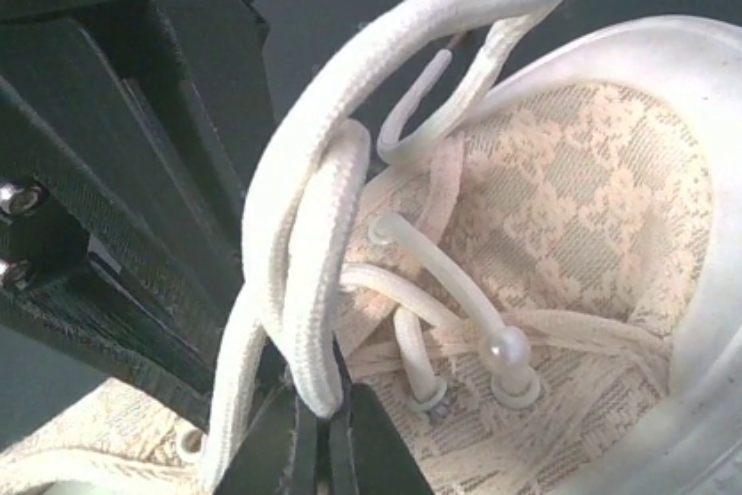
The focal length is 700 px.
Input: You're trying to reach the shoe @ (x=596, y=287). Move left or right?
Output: Hmm, right.
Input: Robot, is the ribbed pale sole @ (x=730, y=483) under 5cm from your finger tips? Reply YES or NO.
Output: NO
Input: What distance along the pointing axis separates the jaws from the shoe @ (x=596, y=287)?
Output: Still 5.0cm.
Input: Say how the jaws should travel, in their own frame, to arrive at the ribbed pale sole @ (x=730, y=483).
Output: It's 7.7cm right, 3.6cm down and 2.1cm forward in the gripper's frame.
